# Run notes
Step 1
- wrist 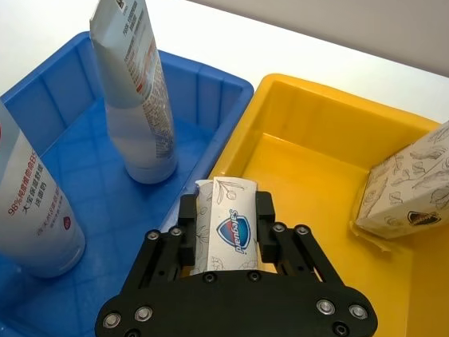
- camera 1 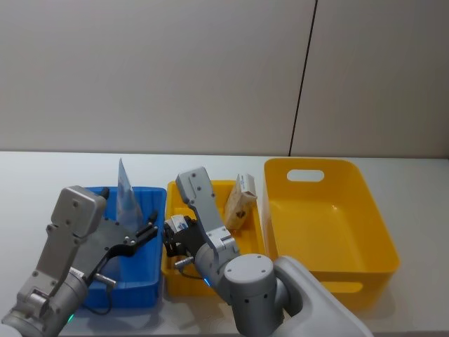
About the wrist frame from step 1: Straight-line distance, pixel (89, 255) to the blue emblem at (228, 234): 5.2 inches.
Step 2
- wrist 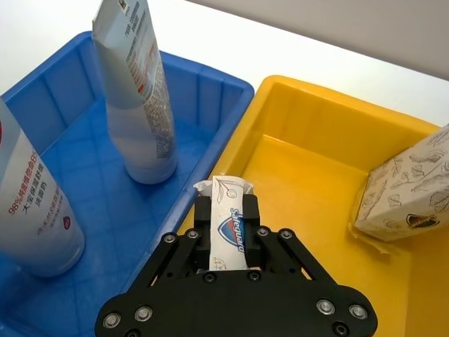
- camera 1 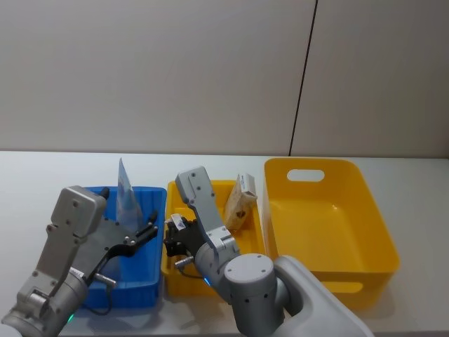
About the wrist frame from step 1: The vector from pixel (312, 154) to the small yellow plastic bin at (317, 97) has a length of 2.6 inches.
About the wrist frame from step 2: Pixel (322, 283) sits 4.5 inches from the camera.
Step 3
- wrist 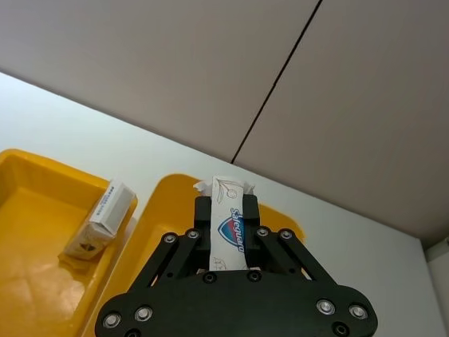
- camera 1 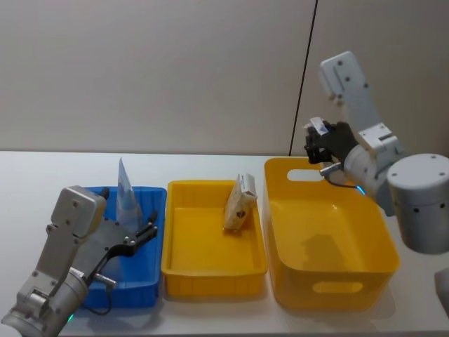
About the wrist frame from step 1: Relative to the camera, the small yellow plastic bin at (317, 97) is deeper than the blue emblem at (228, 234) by 4.1 inches.
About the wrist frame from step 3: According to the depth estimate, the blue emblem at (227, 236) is 6.2 inches from the camera.
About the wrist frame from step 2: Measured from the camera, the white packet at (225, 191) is 6.8 inches away.
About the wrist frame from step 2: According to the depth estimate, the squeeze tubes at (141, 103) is 7.2 inches from the camera.
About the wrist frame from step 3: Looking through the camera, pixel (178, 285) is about 4.5 inches away.
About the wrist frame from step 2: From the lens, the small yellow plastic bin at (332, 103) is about 10.4 inches away.
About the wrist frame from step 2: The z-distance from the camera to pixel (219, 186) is 6.9 inches.
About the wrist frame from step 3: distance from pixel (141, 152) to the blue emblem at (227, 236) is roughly 16.4 inches
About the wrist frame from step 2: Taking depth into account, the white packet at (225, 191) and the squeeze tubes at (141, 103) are 2.8 inches apart.
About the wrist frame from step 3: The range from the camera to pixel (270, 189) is 23.7 inches.
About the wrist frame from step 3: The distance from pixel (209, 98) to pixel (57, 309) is 14.2 inches.
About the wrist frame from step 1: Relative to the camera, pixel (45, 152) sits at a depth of 11.0 inches.
